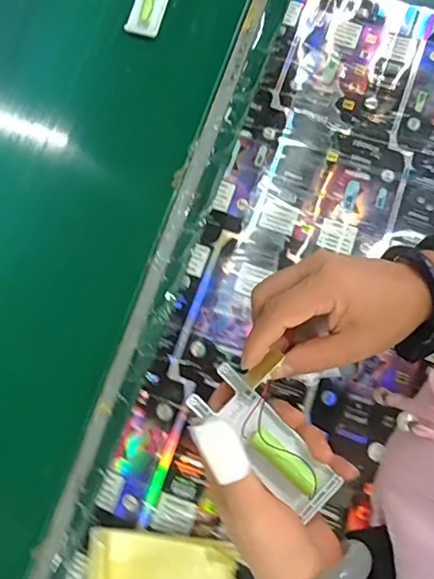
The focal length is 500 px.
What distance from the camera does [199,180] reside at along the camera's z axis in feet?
1.889

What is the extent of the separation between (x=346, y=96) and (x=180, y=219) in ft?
0.821

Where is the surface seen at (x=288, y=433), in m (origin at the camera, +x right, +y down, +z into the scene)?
(0.048, 0.097, 0.337)

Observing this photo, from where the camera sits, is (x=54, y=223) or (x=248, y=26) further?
(x=54, y=223)

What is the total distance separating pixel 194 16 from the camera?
652mm

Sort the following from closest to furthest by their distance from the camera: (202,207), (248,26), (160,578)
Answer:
(160,578) < (202,207) < (248,26)

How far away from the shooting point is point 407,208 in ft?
1.876

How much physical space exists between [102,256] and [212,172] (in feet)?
1.757

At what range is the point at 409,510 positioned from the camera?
0.272m

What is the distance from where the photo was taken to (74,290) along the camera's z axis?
1082 millimetres

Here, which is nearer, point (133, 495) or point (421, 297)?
point (421, 297)

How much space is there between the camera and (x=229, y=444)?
280mm

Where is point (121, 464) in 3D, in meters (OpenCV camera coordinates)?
(-0.098, 0.179, 0.510)

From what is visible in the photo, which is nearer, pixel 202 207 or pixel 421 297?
pixel 421 297

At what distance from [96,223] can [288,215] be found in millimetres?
558

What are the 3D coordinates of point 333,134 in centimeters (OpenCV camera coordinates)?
(13.7, -18.3, 58.9)

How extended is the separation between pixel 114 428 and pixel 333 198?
0.351m

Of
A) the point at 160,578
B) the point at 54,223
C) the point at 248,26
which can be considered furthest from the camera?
the point at 54,223

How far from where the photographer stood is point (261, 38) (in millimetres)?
607

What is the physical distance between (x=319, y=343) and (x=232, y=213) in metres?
0.274

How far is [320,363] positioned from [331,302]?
4.4 centimetres

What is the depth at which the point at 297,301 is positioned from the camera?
0.308 metres

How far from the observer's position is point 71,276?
105.9 cm
